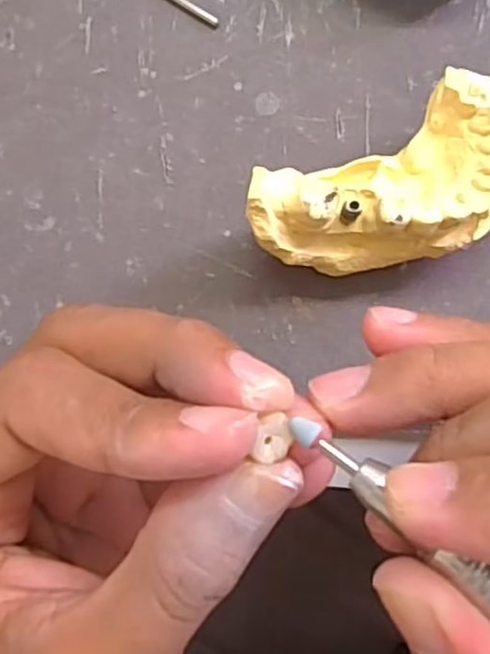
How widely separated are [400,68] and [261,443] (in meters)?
0.116

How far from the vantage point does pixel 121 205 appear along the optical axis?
19.5cm

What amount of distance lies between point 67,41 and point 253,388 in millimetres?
128

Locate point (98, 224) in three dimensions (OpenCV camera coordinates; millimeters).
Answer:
(-40, -29, 195)

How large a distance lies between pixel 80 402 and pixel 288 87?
0.359 ft

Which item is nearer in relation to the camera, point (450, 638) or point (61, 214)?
point (450, 638)

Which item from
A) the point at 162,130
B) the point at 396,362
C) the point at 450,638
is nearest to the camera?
the point at 450,638

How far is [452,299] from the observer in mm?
186

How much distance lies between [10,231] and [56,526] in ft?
0.262

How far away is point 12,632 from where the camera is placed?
0.142 metres

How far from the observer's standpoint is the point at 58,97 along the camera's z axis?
19.6cm

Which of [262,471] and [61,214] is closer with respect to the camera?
[262,471]

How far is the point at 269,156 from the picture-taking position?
191 millimetres

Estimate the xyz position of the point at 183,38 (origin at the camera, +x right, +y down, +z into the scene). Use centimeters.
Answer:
(-1.7, -8.1, 19.3)

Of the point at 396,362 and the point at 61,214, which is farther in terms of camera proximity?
the point at 61,214

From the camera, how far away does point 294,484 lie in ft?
0.421

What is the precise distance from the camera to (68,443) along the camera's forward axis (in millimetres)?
125

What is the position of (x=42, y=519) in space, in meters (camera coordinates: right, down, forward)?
(-0.046, 0.043, 0.168)

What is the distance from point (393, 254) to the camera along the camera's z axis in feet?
0.576

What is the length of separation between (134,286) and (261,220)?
4.8 centimetres

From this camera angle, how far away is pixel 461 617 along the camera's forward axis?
0.110 m

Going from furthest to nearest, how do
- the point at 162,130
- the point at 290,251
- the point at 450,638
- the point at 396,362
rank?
the point at 162,130 > the point at 290,251 > the point at 396,362 > the point at 450,638

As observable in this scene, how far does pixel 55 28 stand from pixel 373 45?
9.1cm
